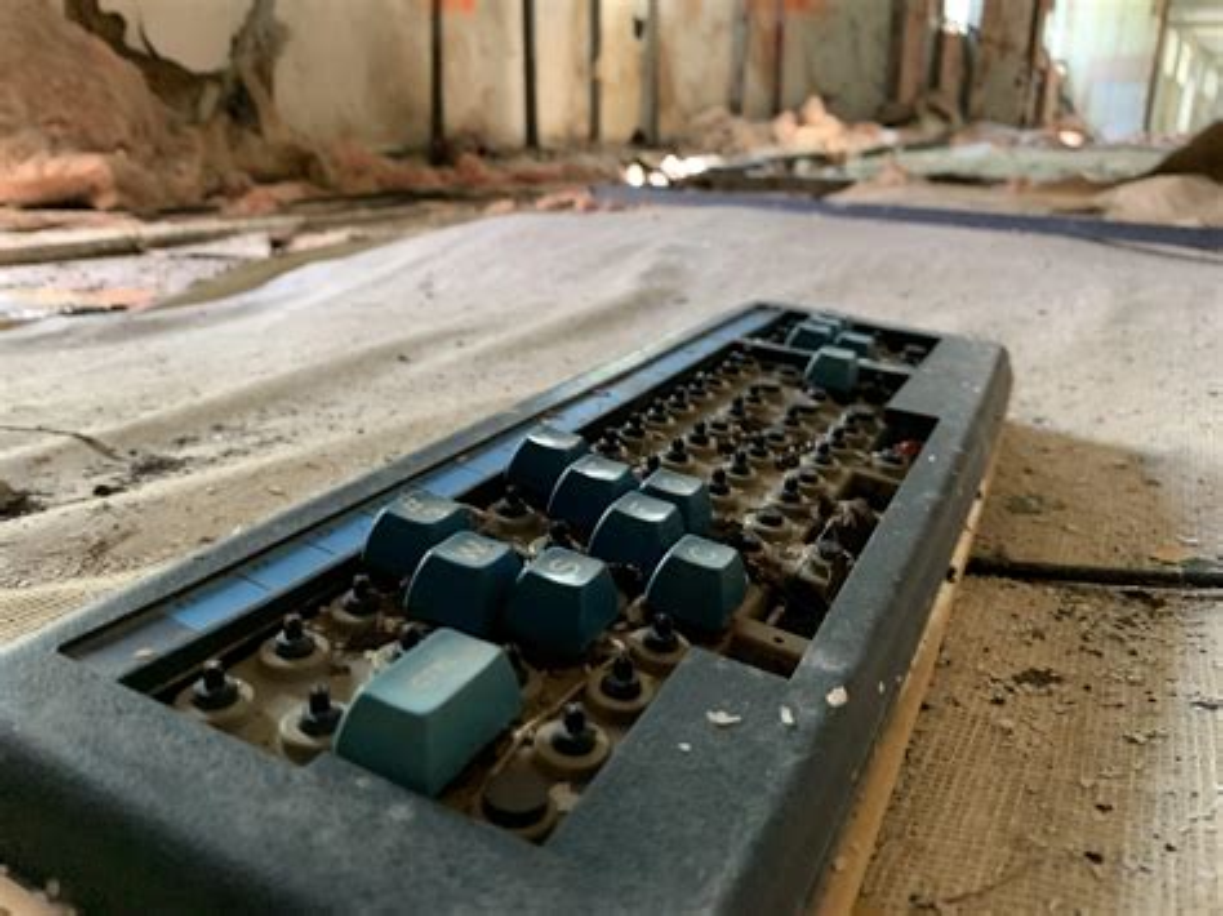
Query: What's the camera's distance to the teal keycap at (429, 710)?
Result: 194 mm
